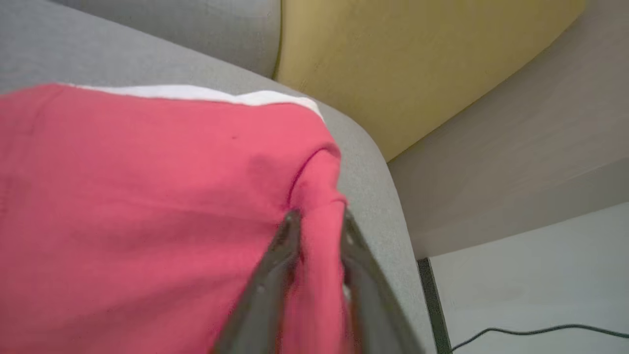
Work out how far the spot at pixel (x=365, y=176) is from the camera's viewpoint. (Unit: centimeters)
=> Approx. 28.6 cm.
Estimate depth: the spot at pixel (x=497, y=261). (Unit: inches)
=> Approx. 23.4 in.
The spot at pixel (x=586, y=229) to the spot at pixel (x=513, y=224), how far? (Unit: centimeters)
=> Approx. 14.1 cm.
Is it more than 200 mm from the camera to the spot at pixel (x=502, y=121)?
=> Yes.
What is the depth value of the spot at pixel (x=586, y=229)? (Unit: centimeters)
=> Approx. 46.0 cm.
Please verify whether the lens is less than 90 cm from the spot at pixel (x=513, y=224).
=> Yes.
